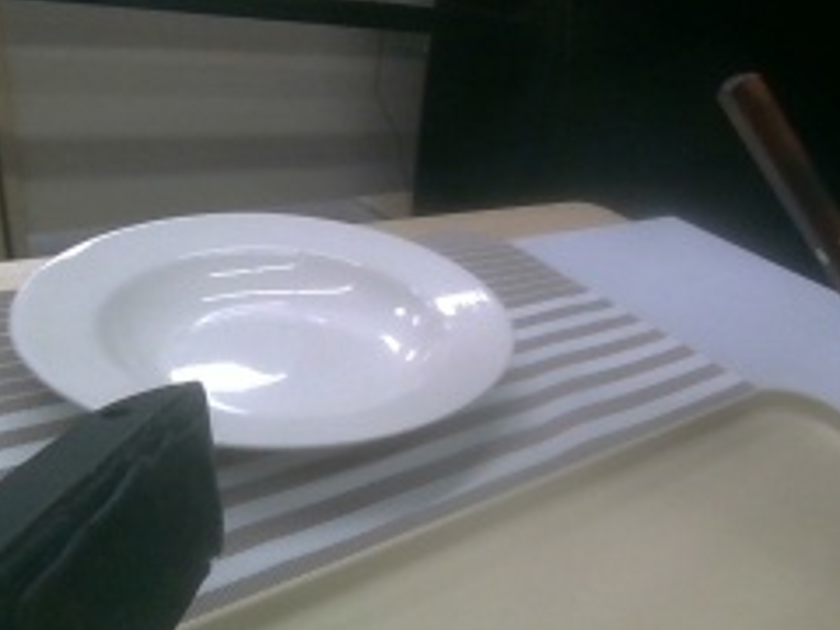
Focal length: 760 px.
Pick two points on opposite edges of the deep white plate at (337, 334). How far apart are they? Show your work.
Real size ≈ 20.5 cm
Edge pixels: (12, 330), (509, 330)
Size in pixels = 509 − 12 = 497 px
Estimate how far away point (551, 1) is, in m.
1.367
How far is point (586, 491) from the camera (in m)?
0.317
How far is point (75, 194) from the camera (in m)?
1.404
